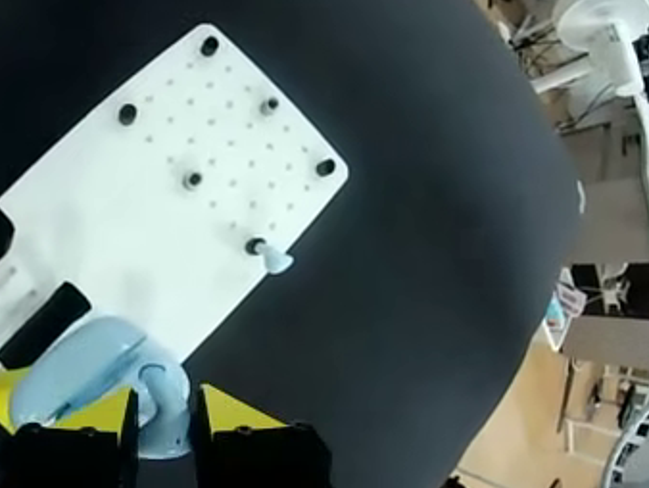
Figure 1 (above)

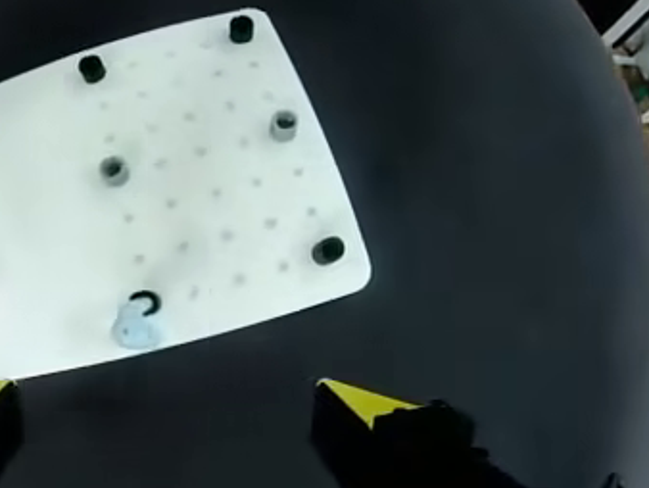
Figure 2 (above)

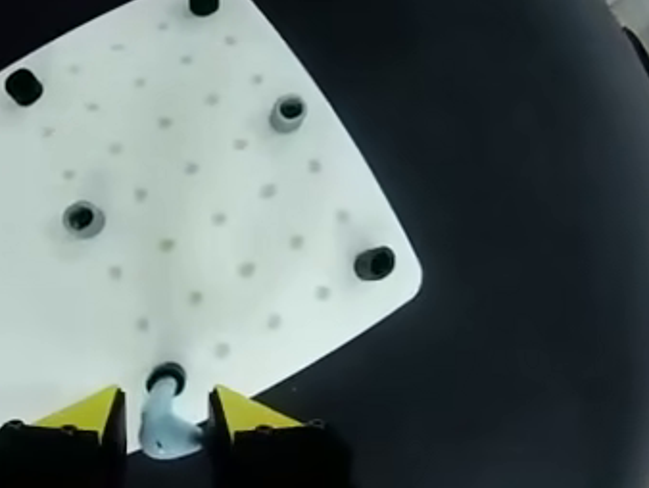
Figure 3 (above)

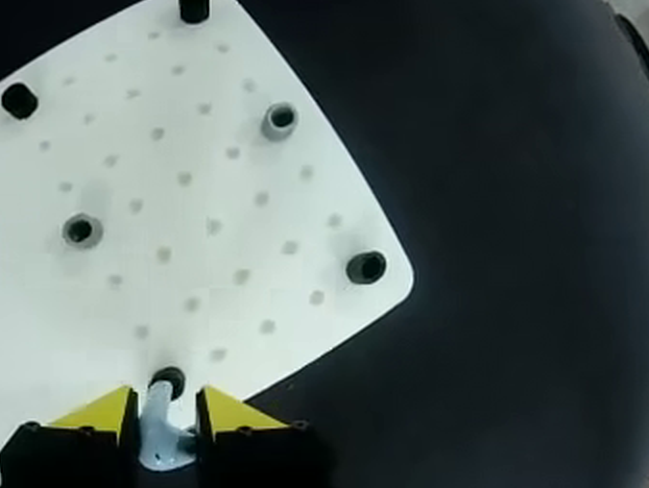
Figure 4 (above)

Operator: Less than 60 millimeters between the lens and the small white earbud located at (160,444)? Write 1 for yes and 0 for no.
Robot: 0
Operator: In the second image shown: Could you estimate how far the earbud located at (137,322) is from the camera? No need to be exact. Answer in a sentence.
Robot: Looking through the camera, the earbud located at (137,322) is about 128 millimeters away.
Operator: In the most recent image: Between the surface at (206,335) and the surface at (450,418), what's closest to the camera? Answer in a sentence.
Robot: Of the surface at (206,335) and the surface at (450,418), the camera is closer to the surface at (206,335).
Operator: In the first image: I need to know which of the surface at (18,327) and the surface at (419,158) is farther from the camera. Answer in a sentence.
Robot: In terms of distance to the camera, between the surface at (18,327) and the surface at (419,158) the larger belongs to the surface at (419,158).
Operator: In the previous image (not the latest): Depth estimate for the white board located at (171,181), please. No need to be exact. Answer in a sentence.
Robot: The depth of the white board located at (171,181) is 132 millimeters.
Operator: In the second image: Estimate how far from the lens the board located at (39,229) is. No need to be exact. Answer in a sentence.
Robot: The distance from the camera to the board located at (39,229) comes out to 150 millimeters.
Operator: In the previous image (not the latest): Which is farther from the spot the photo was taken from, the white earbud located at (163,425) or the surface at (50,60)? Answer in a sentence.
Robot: Comparing how far the white earbud located at (163,425) and the surface at (50,60) are from the camera, the farther is the surface at (50,60).
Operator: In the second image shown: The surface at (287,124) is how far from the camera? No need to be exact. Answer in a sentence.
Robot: The distance from the camera to the surface at (287,124) comes out to 185 millimeters.
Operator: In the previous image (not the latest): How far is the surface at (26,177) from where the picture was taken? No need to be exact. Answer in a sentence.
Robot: The z-distance from the camera to the surface at (26,177) is 116 millimeters.
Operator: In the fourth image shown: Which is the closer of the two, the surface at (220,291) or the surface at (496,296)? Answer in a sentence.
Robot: Of the two, the surface at (220,291) and the surface at (496,296), the one nearest the camera is the surface at (220,291).
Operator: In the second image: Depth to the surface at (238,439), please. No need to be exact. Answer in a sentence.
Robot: Along the camera's viewing axis, the surface at (238,439) is 161 millimeters out.
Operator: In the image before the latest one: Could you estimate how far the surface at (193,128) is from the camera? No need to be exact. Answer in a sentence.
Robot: Looking through the camera, the surface at (193,128) is about 137 millimeters away.
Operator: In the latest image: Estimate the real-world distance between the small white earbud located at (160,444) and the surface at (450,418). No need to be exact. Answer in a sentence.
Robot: In the real scene, the small white earbud located at (160,444) and the surface at (450,418) are separated by 128 millimeters, point to point.
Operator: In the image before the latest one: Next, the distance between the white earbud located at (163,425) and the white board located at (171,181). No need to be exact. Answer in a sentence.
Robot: In the real scene, the white earbud located at (163,425) and the white board located at (171,181) are separated by 82 millimeters, point to point.
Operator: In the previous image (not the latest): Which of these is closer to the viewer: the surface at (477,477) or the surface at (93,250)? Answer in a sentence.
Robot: Of the surface at (477,477) and the surface at (93,250), the lower depth value goes to the surface at (93,250).
